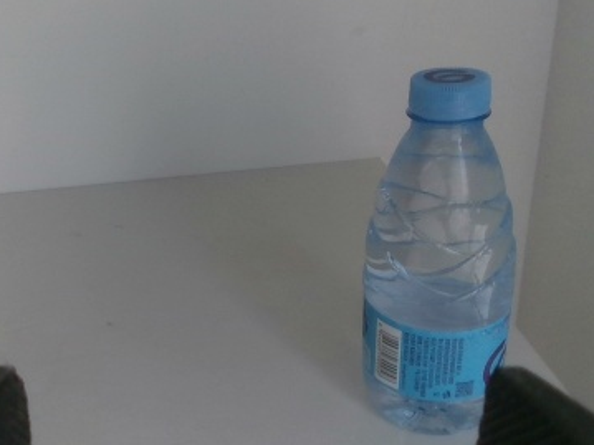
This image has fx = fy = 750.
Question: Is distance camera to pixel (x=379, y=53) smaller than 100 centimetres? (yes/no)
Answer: yes

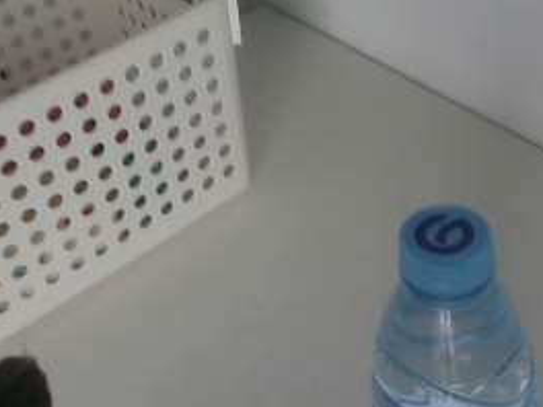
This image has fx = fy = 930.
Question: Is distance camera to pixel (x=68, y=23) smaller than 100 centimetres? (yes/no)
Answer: yes

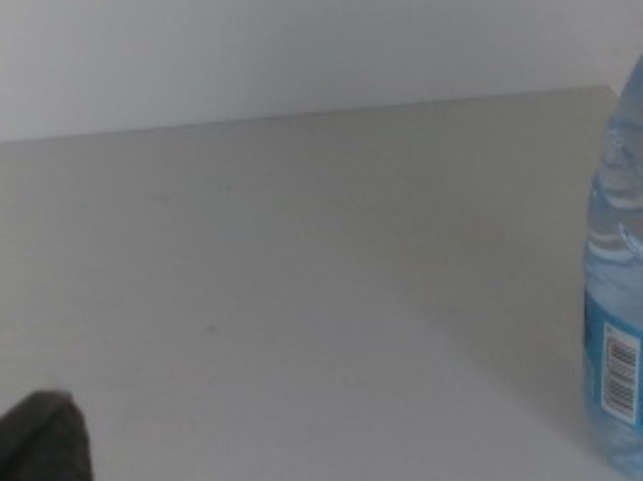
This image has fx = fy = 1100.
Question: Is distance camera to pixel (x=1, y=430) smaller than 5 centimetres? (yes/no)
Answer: no

